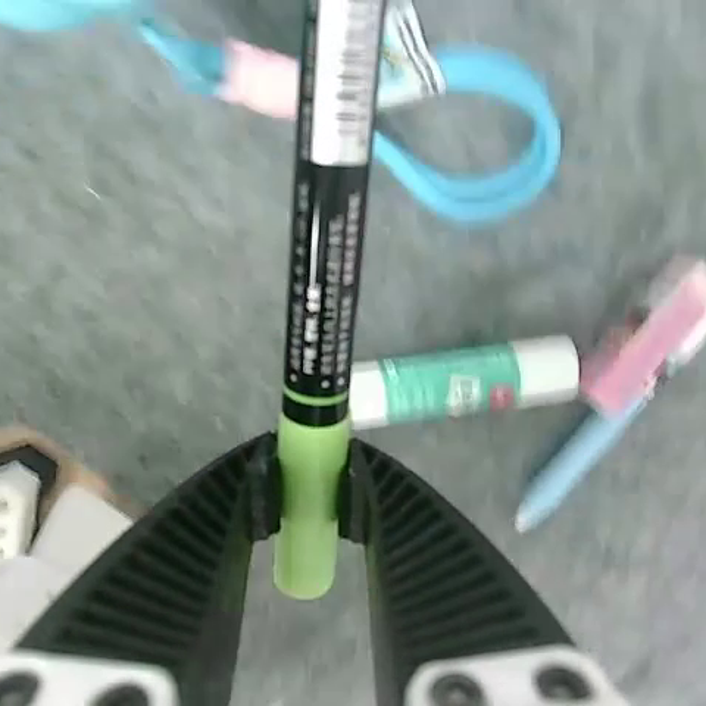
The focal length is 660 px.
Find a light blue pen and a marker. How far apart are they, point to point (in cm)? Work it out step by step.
Light blue pen: at (599, 433), depth ≈ 25.2 cm
Marker: at (340, 28), depth ≈ 9.1 cm
Gap across the image ≈ 12.0 cm
Depth gap = 25.2 - 9.1 = 16.1 cm
Distance = sqrt(gap across the image^2 + depth gap^2) = sqrt(12.0^2 + 16.1^2) = 20.1 cm
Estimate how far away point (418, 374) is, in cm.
22.1
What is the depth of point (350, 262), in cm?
10.6
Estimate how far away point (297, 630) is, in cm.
26.0
